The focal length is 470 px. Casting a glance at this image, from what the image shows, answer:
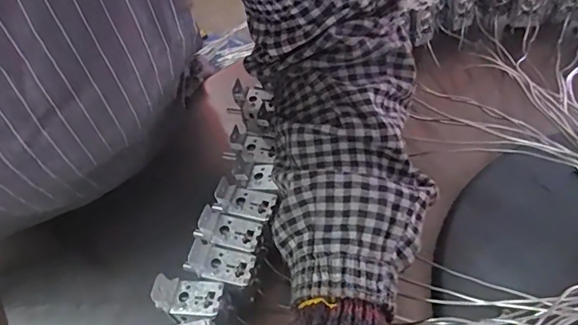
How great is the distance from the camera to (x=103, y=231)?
1.293 ft

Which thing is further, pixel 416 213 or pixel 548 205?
pixel 548 205

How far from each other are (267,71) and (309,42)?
0.137ft

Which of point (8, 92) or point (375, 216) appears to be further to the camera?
point (375, 216)

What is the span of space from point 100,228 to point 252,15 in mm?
218

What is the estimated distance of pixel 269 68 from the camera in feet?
1.079

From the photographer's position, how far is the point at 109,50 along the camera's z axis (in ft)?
0.793

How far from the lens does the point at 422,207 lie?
287 mm

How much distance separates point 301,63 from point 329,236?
0.383 ft

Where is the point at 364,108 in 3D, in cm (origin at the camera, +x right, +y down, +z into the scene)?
(4.8, -3.4, 29.4)

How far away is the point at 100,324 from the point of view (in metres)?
0.350

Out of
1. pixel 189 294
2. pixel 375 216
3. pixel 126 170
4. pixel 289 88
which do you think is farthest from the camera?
pixel 126 170

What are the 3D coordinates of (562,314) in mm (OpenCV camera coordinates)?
(162, 90, 277)

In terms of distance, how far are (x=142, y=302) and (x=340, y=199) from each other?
7.22 inches

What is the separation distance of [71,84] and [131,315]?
19.0 cm

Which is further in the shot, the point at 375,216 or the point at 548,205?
the point at 548,205

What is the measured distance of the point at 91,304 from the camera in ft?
1.176

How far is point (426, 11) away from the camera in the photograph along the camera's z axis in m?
0.447

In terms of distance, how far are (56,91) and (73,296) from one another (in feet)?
0.637

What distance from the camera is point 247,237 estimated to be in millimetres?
321

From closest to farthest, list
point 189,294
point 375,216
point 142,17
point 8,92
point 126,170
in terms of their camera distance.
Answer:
point 8,92, point 142,17, point 375,216, point 189,294, point 126,170

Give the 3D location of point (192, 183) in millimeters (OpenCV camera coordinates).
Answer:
(-92, 20, 444)

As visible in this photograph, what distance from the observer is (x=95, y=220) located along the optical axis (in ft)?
1.300
